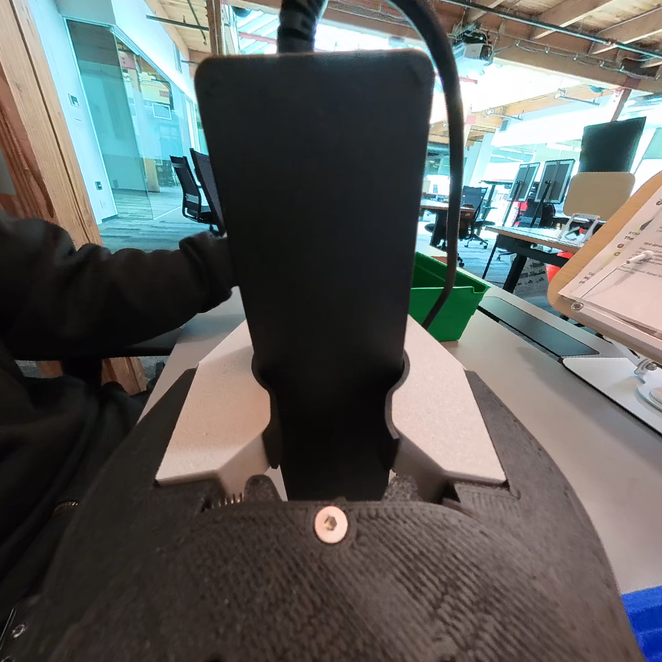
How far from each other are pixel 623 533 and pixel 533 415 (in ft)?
0.415

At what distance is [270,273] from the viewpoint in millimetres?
72

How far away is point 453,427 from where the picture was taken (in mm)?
72

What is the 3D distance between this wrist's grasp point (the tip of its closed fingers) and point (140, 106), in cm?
635.0

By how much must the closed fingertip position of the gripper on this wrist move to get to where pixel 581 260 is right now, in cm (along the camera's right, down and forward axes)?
(36.4, -8.9, 25.1)

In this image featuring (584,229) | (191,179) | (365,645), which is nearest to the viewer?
(365,645)

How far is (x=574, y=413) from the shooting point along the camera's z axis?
343mm

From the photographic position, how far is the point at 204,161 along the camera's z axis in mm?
1183

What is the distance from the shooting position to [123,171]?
4479mm

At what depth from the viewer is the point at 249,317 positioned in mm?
78

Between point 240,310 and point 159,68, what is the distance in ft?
21.464

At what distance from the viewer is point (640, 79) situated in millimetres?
4744

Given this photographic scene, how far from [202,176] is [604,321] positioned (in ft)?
4.331

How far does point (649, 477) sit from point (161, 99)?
7033 millimetres

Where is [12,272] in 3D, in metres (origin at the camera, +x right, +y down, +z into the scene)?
(-0.333, -0.061, 0.291)

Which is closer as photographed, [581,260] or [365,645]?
[365,645]

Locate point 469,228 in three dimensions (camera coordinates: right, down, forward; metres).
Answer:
(1.838, -1.370, 3.697)

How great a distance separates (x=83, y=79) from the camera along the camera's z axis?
12.735ft

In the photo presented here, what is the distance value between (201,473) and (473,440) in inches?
2.53

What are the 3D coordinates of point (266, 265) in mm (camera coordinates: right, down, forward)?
(-16, -17, 71)

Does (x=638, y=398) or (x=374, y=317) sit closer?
(x=374, y=317)

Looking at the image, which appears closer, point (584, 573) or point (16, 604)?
point (584, 573)

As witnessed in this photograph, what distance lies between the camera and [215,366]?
90mm

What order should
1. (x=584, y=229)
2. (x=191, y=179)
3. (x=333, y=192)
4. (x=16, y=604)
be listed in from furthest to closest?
(x=191, y=179)
(x=584, y=229)
(x=16, y=604)
(x=333, y=192)

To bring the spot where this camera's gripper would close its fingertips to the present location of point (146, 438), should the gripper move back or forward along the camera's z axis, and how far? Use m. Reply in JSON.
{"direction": "back", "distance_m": 0.084}

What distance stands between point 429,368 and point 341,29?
6741 mm

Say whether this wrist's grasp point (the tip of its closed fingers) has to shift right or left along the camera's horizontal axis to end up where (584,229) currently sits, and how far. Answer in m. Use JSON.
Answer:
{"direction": "right", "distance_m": 1.754}
